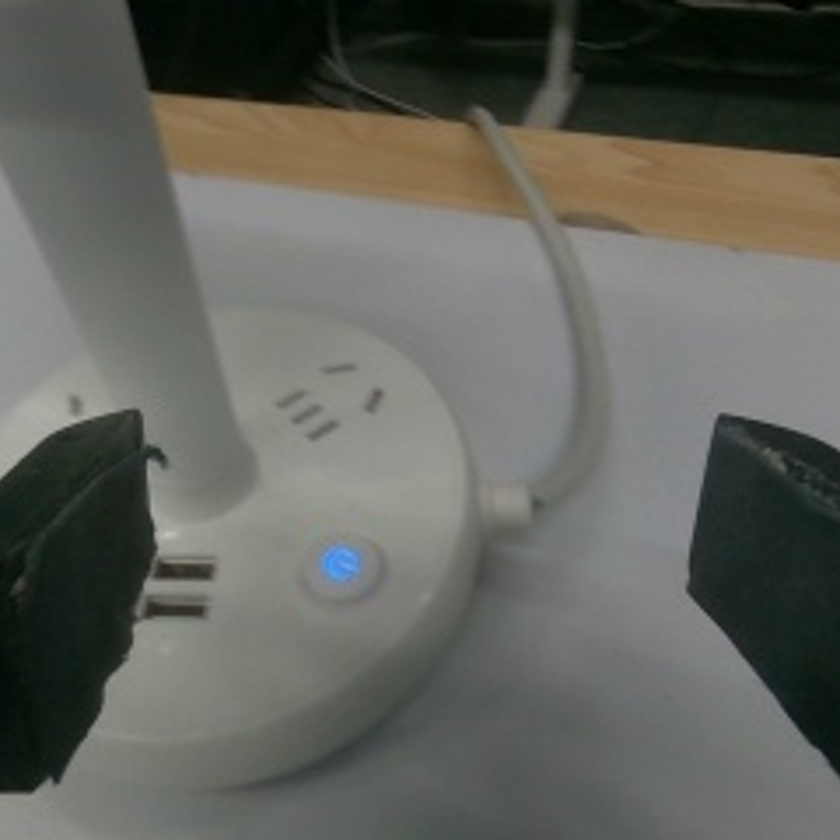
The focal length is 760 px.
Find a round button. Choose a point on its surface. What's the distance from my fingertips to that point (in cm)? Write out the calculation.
Where the fingertips would meet: at (405, 463), depth ≈ 11.2 cm
Round button: at (344, 561), depth ≈ 15.0 cm
Ahead = object depth − fingertip depth = 15.0 − 11.2 = 3.8 cm
Right of the fingertips ≈ -0.9 cm
Down from the fingertips ≈ 2.2 cm
Distance = √(ahead² + right² + down²) = √(3.8² + (-0.9)² + 2.2²) = 4.5 cm
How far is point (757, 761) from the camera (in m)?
0.147
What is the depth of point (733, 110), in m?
1.608
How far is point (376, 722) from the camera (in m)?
0.159
